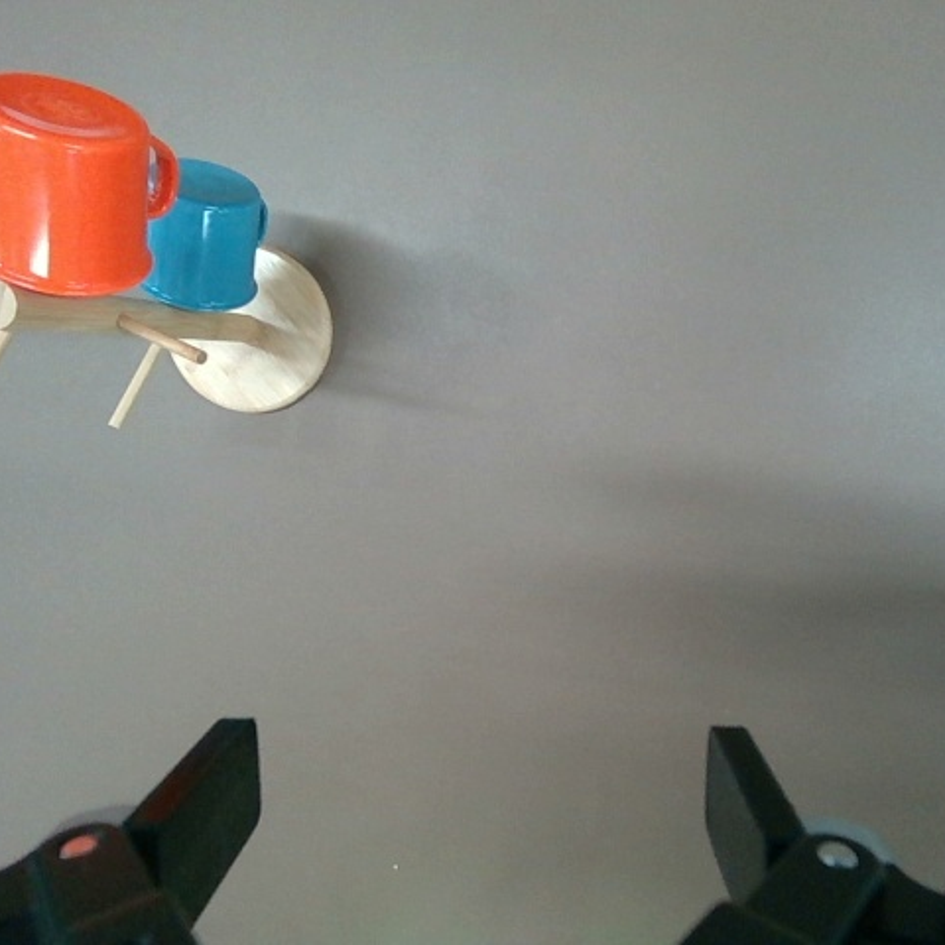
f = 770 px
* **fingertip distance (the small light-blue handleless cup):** 39.6 centimeters.
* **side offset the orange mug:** Left by 18.4 centimeters.
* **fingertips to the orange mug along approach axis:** 16.5 centimeters.
